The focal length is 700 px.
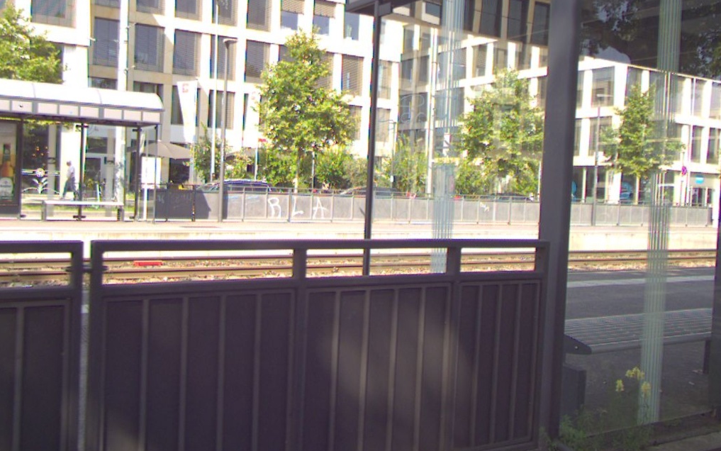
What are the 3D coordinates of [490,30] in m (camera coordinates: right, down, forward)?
(0.96, -1.40, 5.29)

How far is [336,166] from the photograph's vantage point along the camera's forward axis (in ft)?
158

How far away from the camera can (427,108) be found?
3849 millimetres

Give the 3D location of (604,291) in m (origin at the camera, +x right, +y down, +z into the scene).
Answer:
(2.67, 0.70, 8.11)

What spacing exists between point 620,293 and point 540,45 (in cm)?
546

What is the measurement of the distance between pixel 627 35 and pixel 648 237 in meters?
16.8

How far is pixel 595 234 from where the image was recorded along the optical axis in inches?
801

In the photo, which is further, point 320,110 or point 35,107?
point 320,110

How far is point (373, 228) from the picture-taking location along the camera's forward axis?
15.9 meters

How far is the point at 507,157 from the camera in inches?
1529

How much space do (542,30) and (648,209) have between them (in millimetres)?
27906

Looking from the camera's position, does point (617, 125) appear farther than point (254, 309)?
Yes

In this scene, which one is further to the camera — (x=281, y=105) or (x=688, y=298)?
(x=281, y=105)

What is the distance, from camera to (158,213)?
56.9 ft

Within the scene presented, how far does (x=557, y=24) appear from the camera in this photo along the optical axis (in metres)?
3.10

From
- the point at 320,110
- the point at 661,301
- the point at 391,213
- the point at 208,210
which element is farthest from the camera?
the point at 320,110

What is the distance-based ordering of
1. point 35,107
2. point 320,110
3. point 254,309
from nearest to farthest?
point 254,309, point 35,107, point 320,110

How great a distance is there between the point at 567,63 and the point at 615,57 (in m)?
3.31

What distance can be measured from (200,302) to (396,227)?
35.9ft

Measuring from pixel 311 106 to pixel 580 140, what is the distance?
3428 cm

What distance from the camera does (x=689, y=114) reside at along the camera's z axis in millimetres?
61291

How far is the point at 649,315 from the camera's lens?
22.7ft

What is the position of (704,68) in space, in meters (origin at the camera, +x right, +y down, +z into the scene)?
(3.17, -1.41, 6.84)
